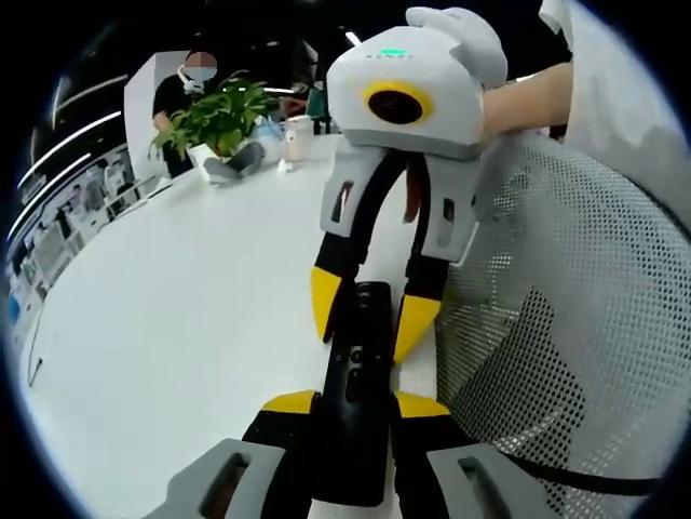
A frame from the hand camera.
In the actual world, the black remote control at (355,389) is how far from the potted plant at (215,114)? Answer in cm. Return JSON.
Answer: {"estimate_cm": 65.6}
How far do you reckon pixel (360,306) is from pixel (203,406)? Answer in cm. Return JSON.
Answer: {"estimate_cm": 13.1}
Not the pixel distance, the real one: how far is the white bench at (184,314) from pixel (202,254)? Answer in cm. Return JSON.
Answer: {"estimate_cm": 10.2}
